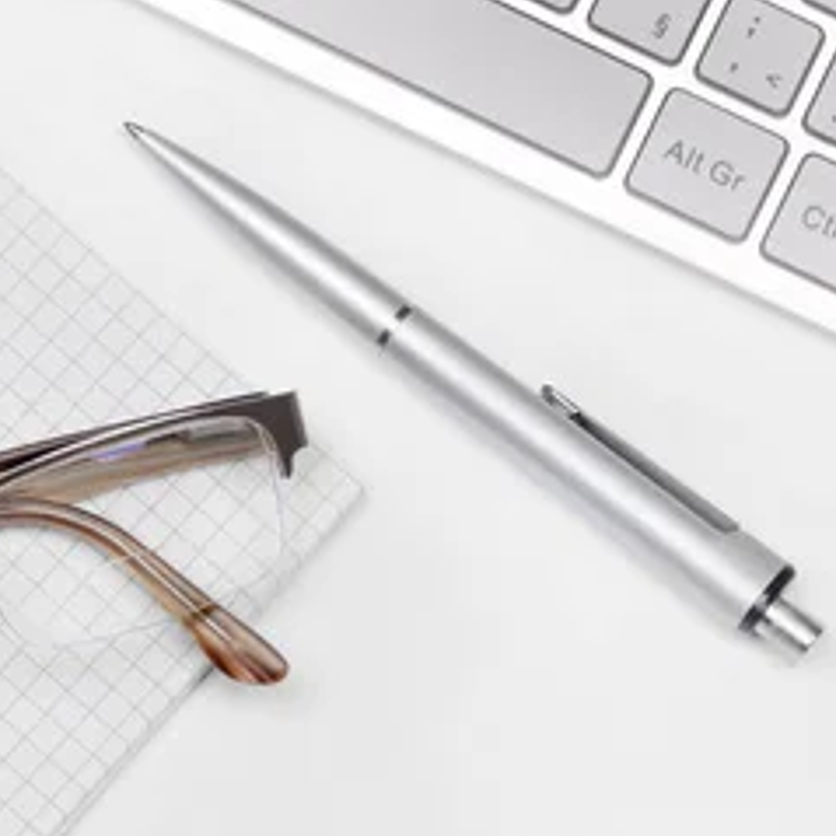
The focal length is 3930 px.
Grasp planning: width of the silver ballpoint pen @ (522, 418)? About 1.0 cm, judging by the image.
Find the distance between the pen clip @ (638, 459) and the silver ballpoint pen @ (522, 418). It's about 1.9 cm.
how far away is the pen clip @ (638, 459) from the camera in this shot It's about 61.4 cm away.
